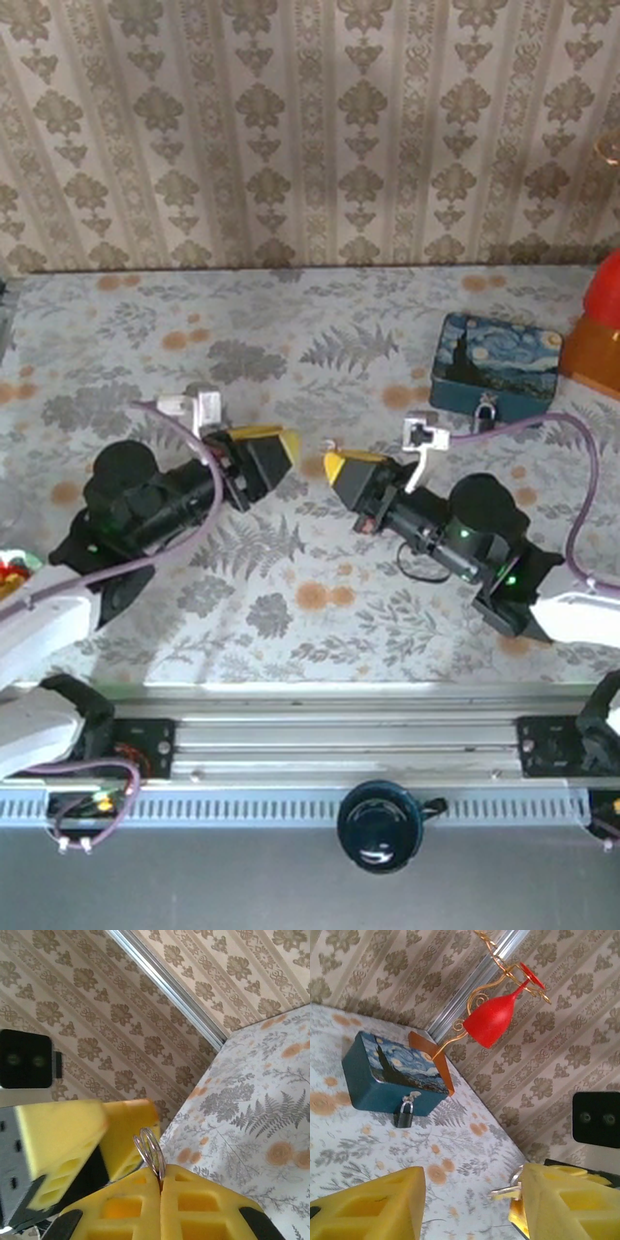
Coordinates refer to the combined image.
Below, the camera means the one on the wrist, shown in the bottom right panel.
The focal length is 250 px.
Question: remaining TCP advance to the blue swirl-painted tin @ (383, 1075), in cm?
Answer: 30.0 centimeters

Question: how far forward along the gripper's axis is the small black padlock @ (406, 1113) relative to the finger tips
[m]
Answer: 0.316 meters

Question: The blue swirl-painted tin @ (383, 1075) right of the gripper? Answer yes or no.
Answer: no

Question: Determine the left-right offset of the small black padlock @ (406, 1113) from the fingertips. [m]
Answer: left 0.116 meters

